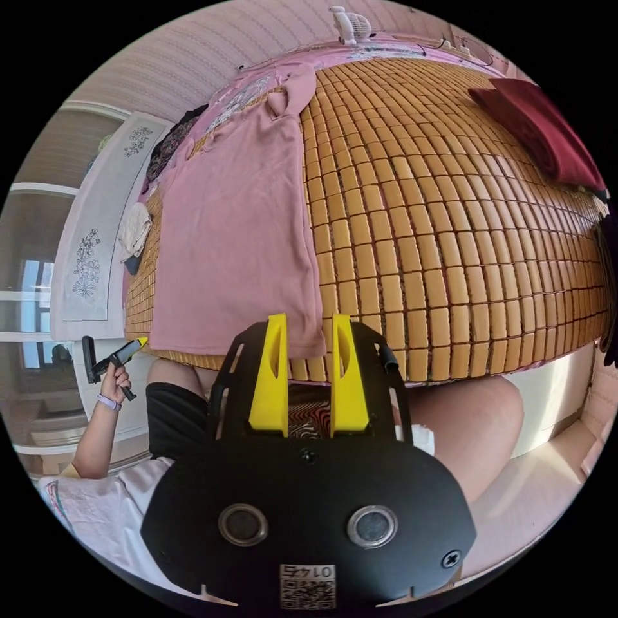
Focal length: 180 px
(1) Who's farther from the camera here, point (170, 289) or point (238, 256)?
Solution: point (170, 289)
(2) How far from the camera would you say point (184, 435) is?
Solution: about 268 millimetres
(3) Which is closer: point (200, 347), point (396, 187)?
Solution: point (396, 187)
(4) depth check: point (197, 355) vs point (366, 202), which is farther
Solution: point (197, 355)
